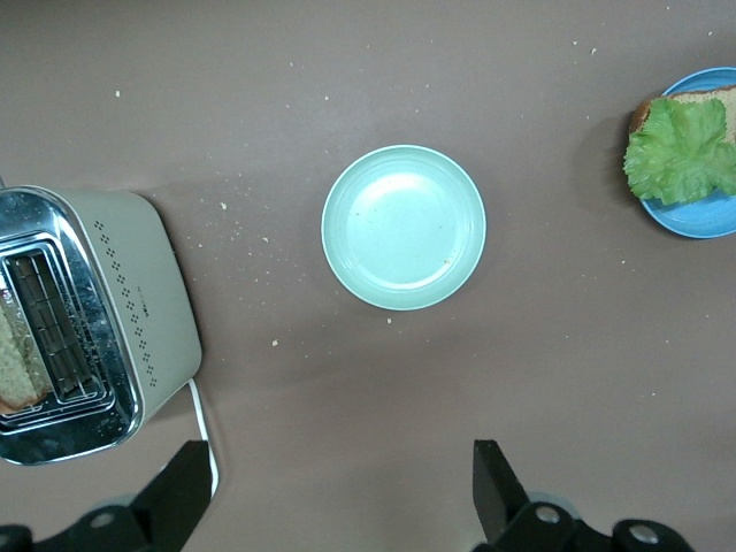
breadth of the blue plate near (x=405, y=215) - 0.20 m.
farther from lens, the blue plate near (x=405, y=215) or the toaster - The blue plate.
